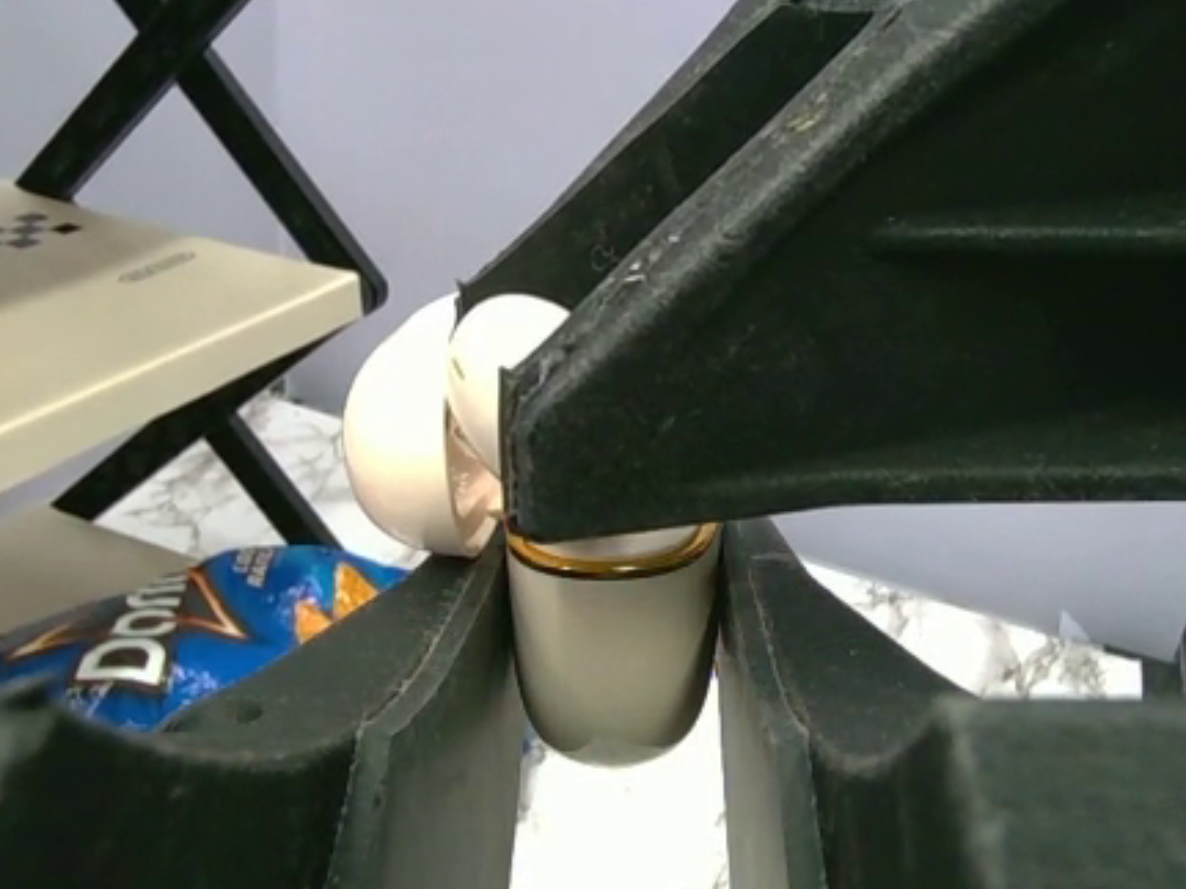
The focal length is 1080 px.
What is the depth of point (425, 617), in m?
0.10
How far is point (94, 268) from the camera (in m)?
0.51
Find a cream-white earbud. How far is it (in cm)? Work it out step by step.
Pixel: (422, 485)
Opposite edges: (389, 336), (438, 551)
Span in the image = sqrt((438 - 389)^2 + (551 - 336)^2) = 221 px
Real span: about 2.2 cm
Depth = focal length * real span / span in the image = 1080 * 2.2 / 221 = 10.8 cm
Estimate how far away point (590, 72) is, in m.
0.74
